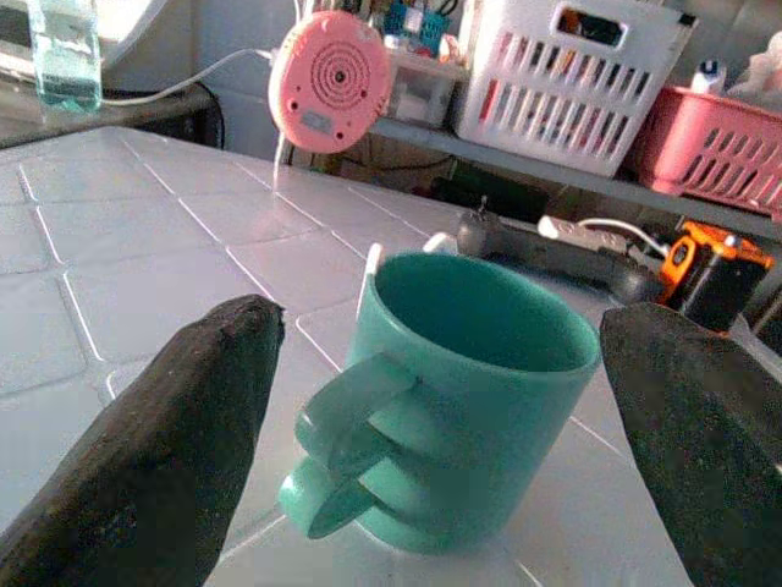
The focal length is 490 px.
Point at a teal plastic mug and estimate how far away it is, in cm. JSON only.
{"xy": [471, 398], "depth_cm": 14.4}
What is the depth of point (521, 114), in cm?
60.2
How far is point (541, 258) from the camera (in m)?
0.476
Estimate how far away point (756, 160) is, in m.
0.613
